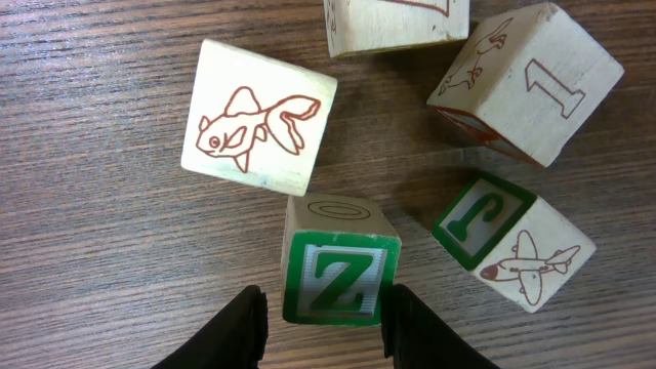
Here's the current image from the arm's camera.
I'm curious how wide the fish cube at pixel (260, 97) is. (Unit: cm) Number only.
3.0

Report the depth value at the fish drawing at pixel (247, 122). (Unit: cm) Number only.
7.5

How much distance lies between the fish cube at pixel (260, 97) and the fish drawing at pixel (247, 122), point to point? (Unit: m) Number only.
0.006

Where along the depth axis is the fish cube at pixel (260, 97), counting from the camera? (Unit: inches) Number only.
2.9

